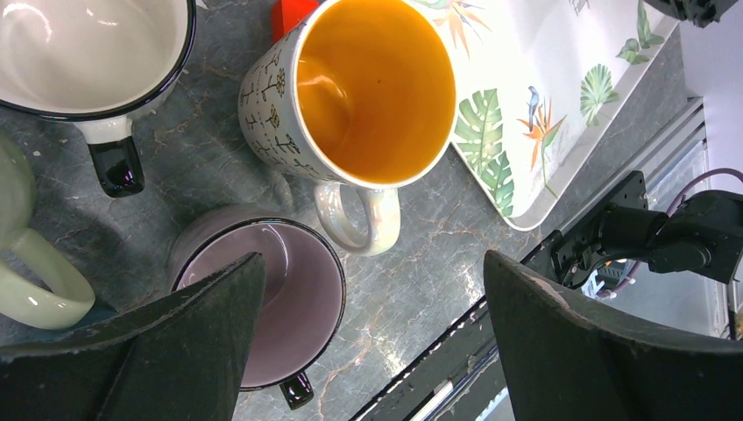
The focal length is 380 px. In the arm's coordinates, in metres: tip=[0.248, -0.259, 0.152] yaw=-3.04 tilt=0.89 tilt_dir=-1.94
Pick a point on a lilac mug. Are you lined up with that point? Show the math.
Lilac mug: at (277, 239)
Spot straight below the gripper: (320, 237)
Gap right in the picture ≈ 0.000 m
Gap up in the picture ≈ -0.014 m
Picture right, in the arm's axes = (cos(yaw), sin(yaw)) = (cos(-3.04), sin(-3.04)) = (-0.995, -0.101)
Picture up, in the arm's axes = (-sin(yaw), cos(yaw)) = (0.101, -0.995)
Move = gap right × picture right + gap up × picture up = 0.000 × (-0.995, -0.101) + (-0.014) × (0.101, -0.995) = (-0.001, 0.014) m
Target = tip + move = (0.248, -0.259) + (-0.001, 0.014) = (0.247, -0.245) m
Distance to move = √((-0.001)² + 0.014²) = 0.014 m
Lined up (within 0.02 m)? 0.014 < 0.02, so yes
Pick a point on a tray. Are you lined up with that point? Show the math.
Tray: at (553, 57)
Spot straight below the gripper: (320, 237)
Gap right in the picture ≈ 0.287 m
Gap up in the picture ≈ 0.148 m
Picture right, in the arm's axes = (cos(yaw), sin(yaw)) = (cos(-3.04), sin(-3.04)) = (-0.995, -0.101)
Picture up, in the arm's axes = (-sin(yaw), cos(yaw)) = (0.101, -0.995)
Move = gap right × picture right + gap up × picture up = 0.287 × (-0.995, -0.101) + 0.148 × (0.101, -0.995) = (-0.271, -0.176) m
Target = tip + move = (0.248, -0.259) + (-0.271, -0.176) = (-0.023, -0.435) m
Distance to move = √((-0.271)² + (-0.176)²) = 0.323 m
Lined up (within 0.02 m)? 0.323 ≥ 0.02, so no
